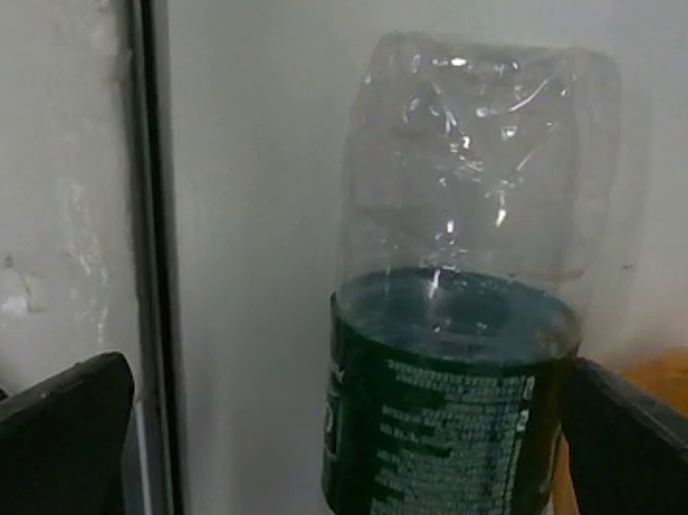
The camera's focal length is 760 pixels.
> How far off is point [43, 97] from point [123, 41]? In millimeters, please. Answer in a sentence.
The Euclidean distance from point [123, 41] to point [43, 97] measures 30 mm.
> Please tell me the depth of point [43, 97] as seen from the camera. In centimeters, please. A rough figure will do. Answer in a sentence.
Point [43, 97] is at a depth of 23 cm.
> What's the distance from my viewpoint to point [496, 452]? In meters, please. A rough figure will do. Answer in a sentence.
From the lens, point [496, 452] is about 0.17 m away.
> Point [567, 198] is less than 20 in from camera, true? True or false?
True.
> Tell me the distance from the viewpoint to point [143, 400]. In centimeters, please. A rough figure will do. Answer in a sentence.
Point [143, 400] sits 25 cm from the camera.
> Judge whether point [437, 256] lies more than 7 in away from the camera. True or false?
True.
